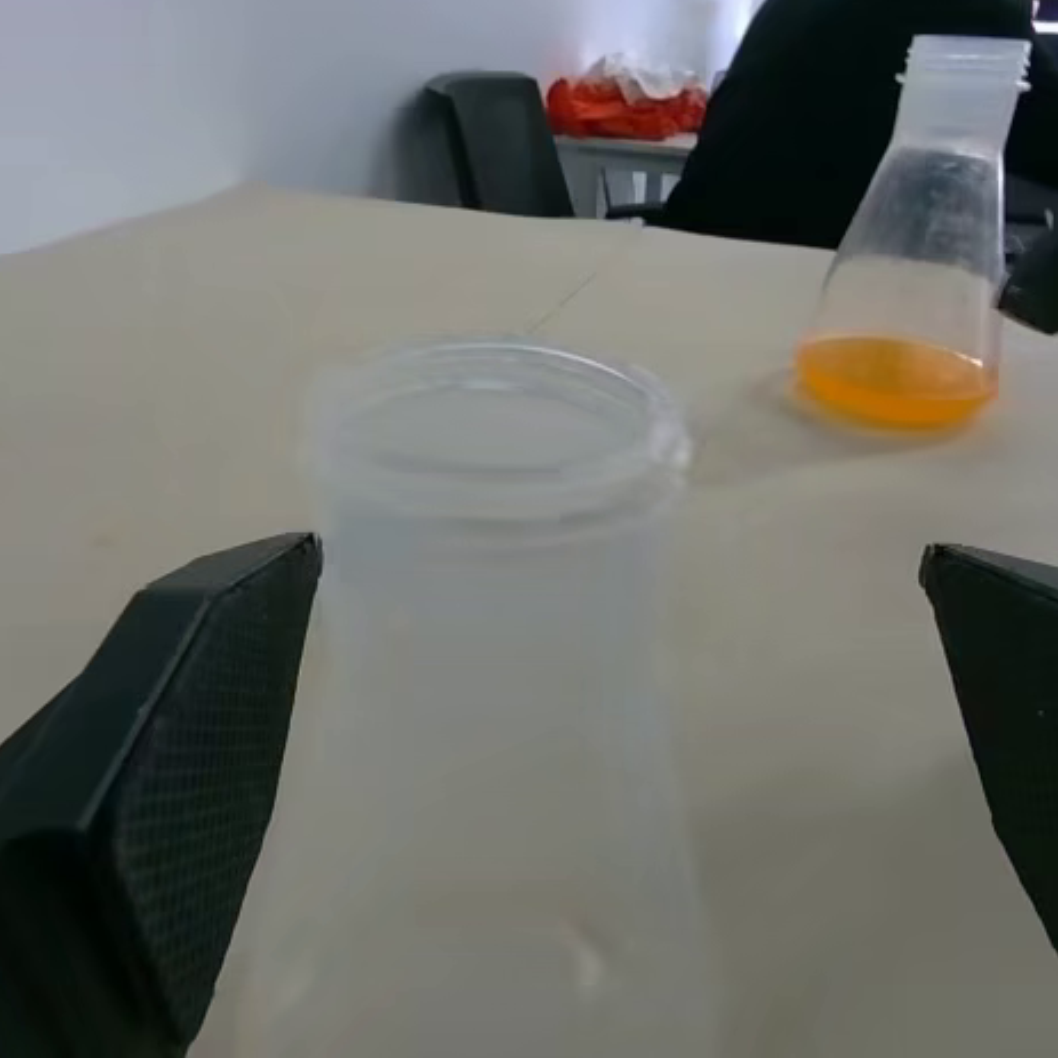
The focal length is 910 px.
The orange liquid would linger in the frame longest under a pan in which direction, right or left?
right

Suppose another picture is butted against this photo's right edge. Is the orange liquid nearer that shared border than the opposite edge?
yes

